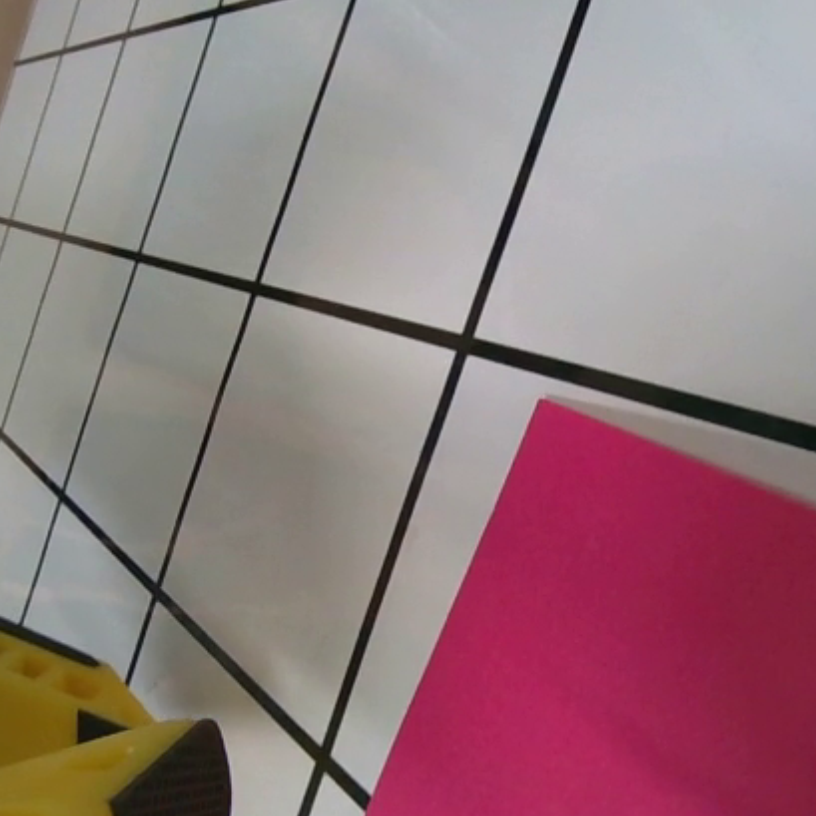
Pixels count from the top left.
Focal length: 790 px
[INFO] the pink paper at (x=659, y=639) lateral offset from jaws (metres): right: 0.022
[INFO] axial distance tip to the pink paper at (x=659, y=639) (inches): 1.4
